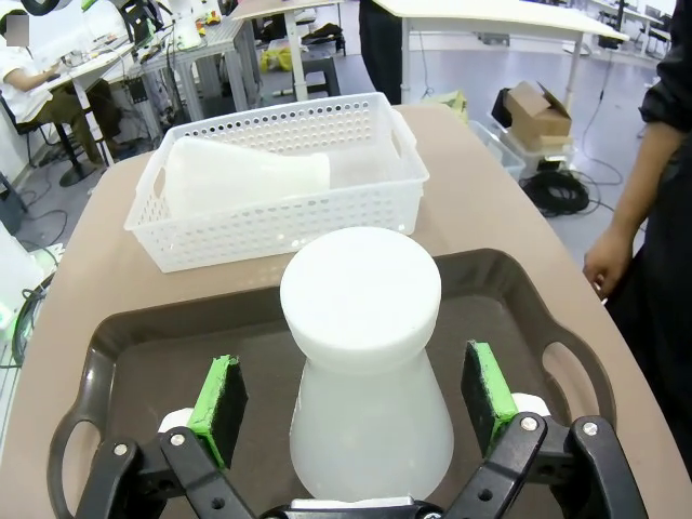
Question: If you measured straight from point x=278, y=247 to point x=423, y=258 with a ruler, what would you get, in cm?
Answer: 27.3 centimetres

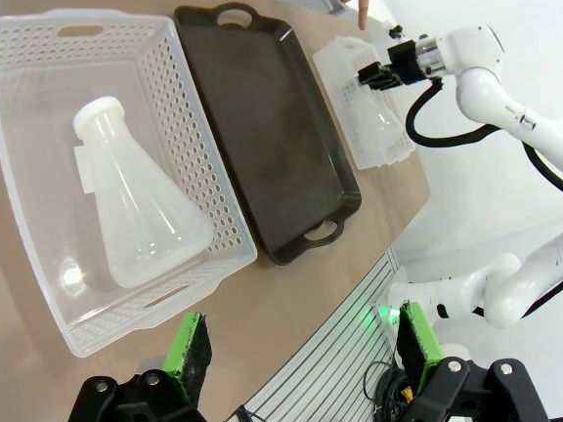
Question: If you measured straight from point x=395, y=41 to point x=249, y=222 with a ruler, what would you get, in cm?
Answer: 136.6 centimetres

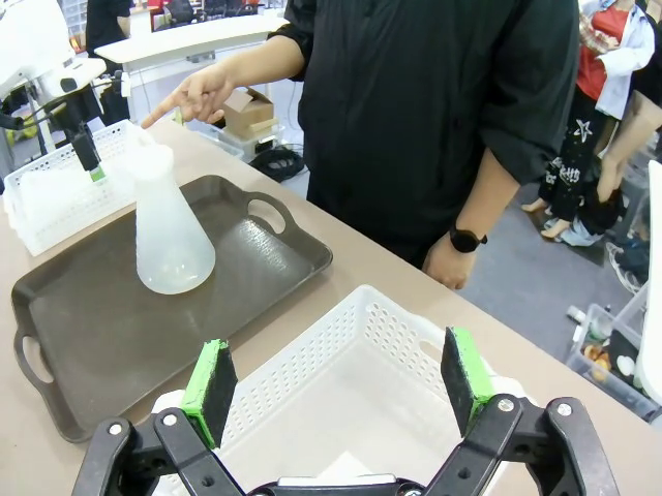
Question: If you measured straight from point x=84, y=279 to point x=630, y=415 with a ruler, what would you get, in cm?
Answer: 76.5 centimetres

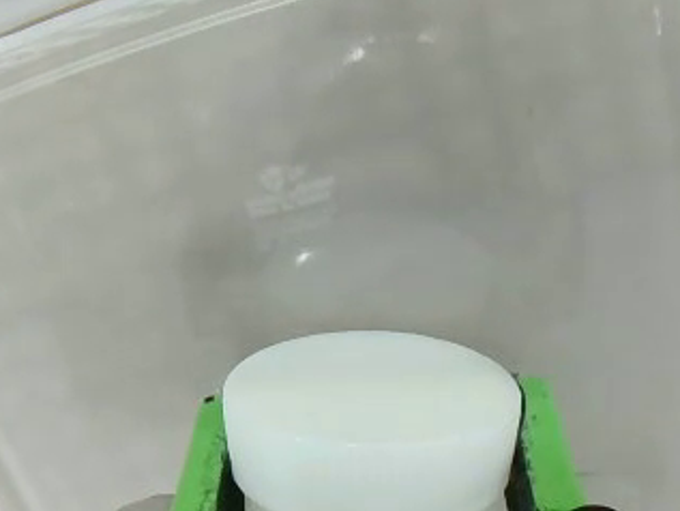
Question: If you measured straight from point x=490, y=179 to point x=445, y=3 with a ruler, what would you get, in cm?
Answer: 3.5 centimetres

